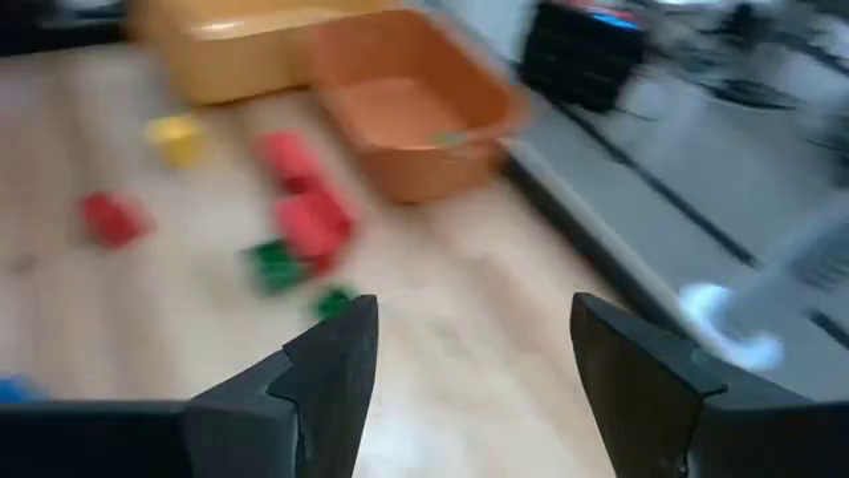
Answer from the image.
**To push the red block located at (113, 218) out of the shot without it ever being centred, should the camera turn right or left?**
Right

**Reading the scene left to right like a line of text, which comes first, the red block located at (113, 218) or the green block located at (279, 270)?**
The red block

